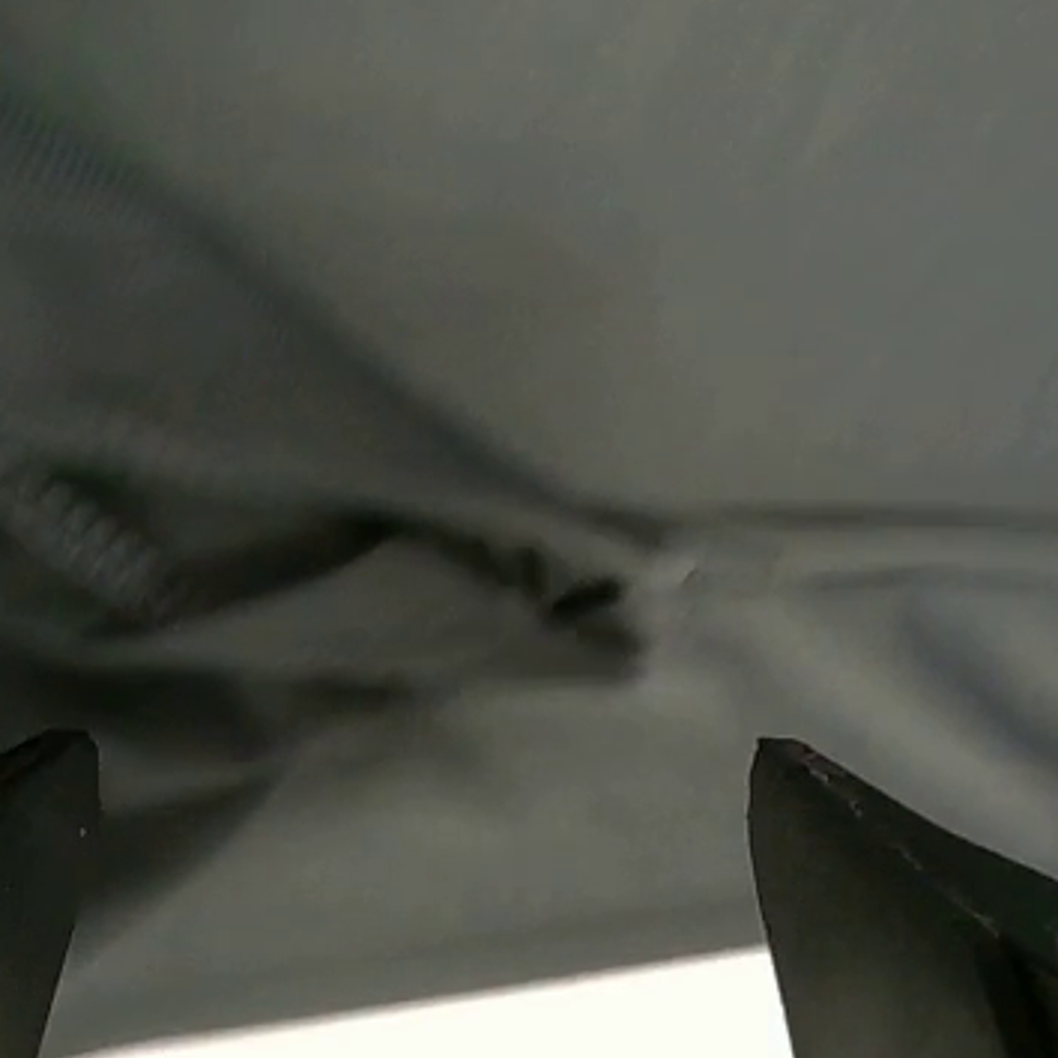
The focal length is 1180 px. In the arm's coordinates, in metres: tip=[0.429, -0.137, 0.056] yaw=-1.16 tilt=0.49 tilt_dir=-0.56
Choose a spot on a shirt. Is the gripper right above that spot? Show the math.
Shirt: at (419, 545)
Where the gripper would land: (319, 600)
Gap right in the image ≈ 0.017 m
Gap up in the image ≈ 0.006 m
Image right, in the arm's axes = (cos(yaw), sin(yaw)) = (cos(-1.16), sin(-1.16)) = (0.399, -0.917)
Image up, in the arm's axes = (-sin(yaw), cos(yaw)) = (0.917, 0.399)
Move = gap right × image right + gap up × image up = 0.017 × (0.399, -0.917) + 0.006 × (0.917, 0.399) = (0.012, -0.013) m
Goal = tip + move = (0.429, -0.137) + (0.012, -0.013) = (0.441, -0.150) m
Distance to move = √(0.012² + (-0.013)²) = 0.018 m
Lined up (within 0.02 m)? 0.018 < 0.02, so yes
